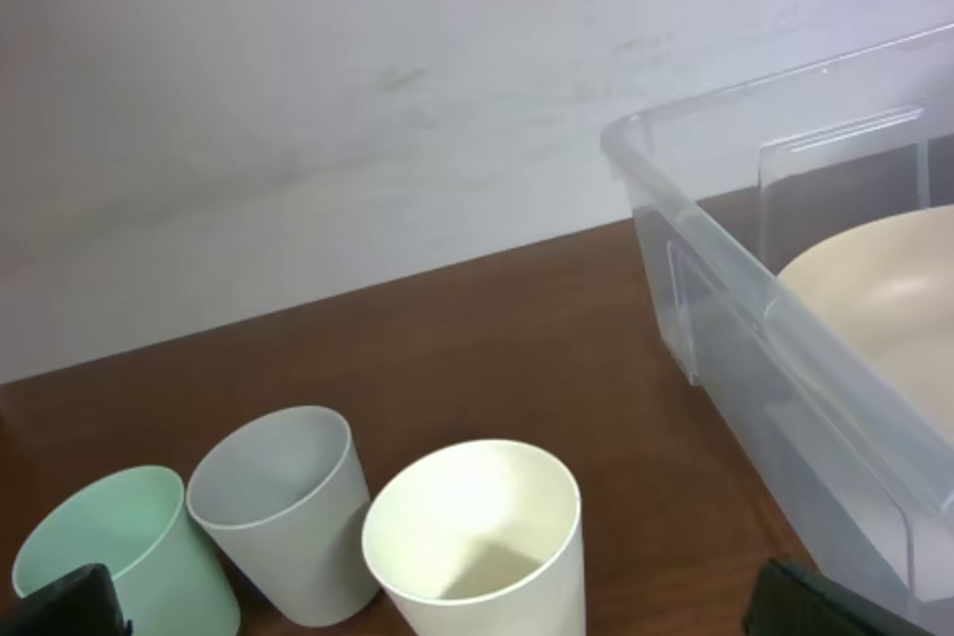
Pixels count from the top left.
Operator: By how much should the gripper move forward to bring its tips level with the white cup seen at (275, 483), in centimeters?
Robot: The white cup seen at (275, 483): 19.7 cm.
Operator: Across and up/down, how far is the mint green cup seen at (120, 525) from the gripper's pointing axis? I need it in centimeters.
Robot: It's 15.8 cm to the left and 14.0 cm down.
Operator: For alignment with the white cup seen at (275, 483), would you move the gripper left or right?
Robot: Left, I think.
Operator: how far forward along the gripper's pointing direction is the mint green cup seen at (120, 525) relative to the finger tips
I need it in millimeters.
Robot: 182 mm.
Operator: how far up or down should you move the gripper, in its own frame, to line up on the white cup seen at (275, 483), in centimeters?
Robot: In the gripper frame, the vertical correction needed to align with the white cup seen at (275, 483) is 12.4 cm down.
